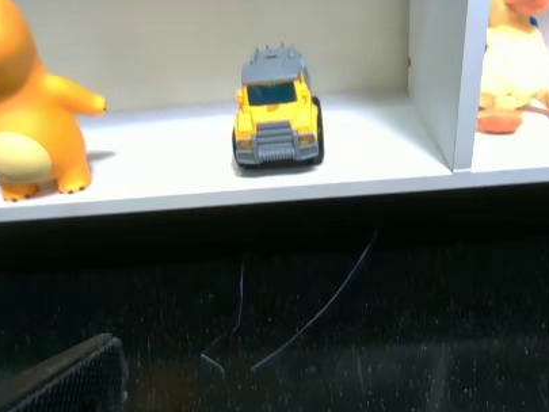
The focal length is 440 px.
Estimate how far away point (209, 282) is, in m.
0.369
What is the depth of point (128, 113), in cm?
46.0
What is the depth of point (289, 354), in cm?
29.9
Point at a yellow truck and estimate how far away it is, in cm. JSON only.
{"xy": [278, 137], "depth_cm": 30.4}
